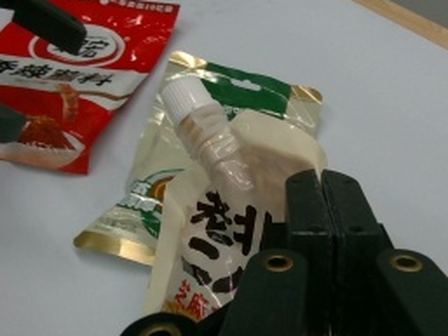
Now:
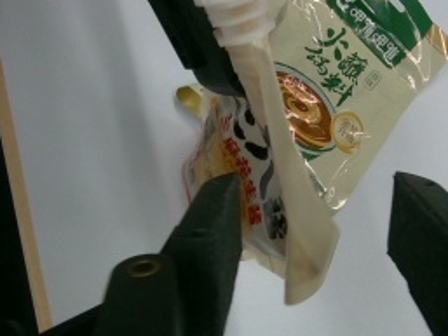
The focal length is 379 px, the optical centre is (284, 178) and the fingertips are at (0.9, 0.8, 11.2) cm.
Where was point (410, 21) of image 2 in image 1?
[271, 92]
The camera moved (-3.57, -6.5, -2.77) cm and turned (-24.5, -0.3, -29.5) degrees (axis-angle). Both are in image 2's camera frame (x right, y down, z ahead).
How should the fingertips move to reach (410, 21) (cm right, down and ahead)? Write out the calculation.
In image 1: (271, 92)
Lens distortion: small
With the camera's turn undone = (271, 92) rotated by (24.5, 0.3, 29.5) degrees = (372, -95)
Shift in y = -95 - 21 = -116 px
Pixels from centre = -95 - 178 = -273 px
Depth = (focal length · move down - pixels from centre · move ahead) / shift = (379 · (-6.5) - (-273) · (-2.77)) / (-116) = (-2463.5 - 756.21) / (-116) = -3219.71 / (-116) = 27.8 cm
Right of the camera = (x - centre x) · depth / focal length = (410 - 284) · 27.8 / 379 = 9.2 cm
Down from the camera = (y - centre y) · depth / focal length = (21 - 178) · 27.8 / 379 = -11.5 cm
Offset = (right, down, depth) - fingertips = (9.2, -11.5, 27.8) - (0.9, 0.8, 11.2) = (8.3, -12.3, 16.6) cm
Would closing now pinch that exact spot? no
